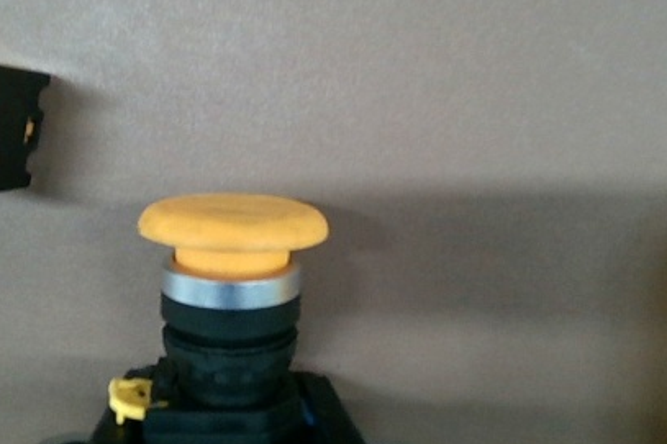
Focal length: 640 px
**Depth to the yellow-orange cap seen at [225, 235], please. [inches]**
4.9 inches.

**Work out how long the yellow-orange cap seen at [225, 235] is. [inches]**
1.5 inches.

